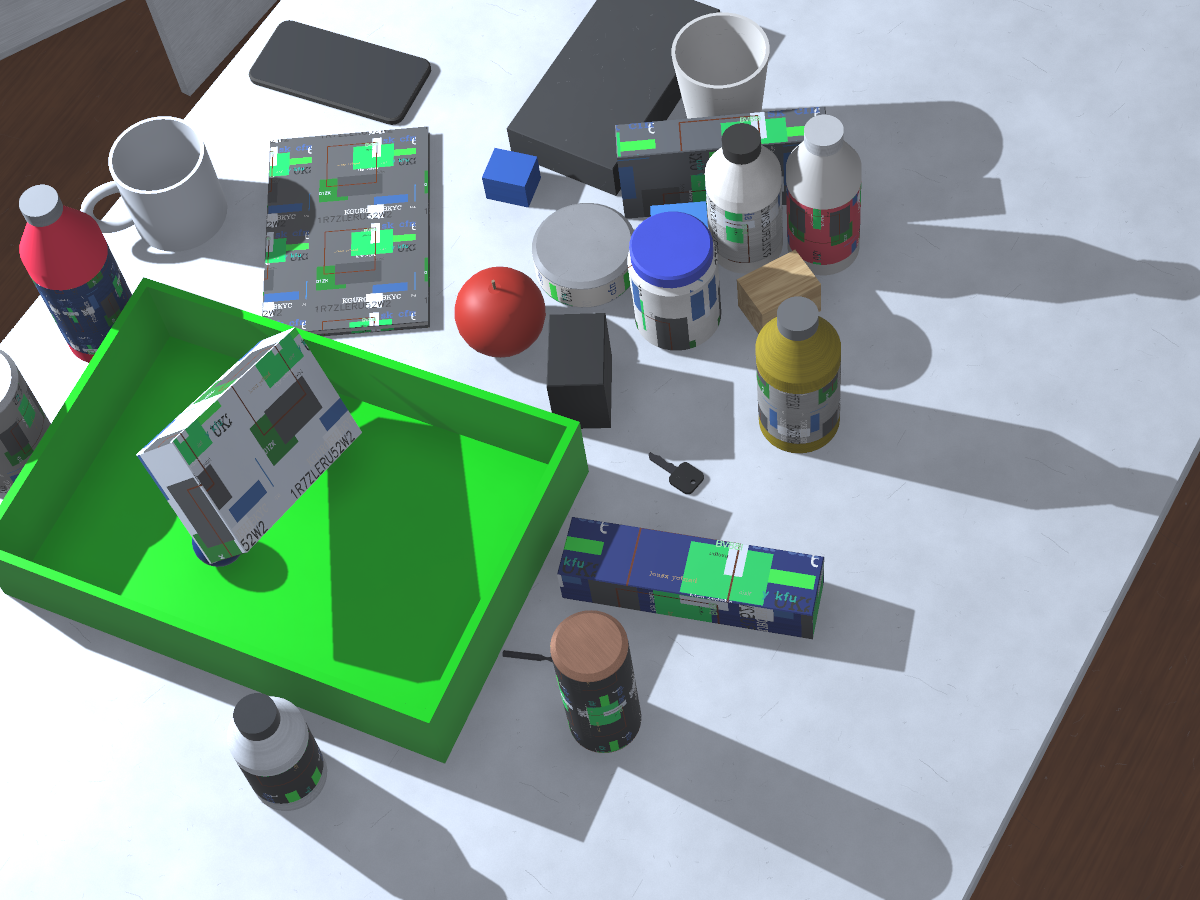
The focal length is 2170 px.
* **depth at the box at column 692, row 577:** 1.59 m
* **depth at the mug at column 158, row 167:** 1.84 m
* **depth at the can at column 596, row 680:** 1.45 m
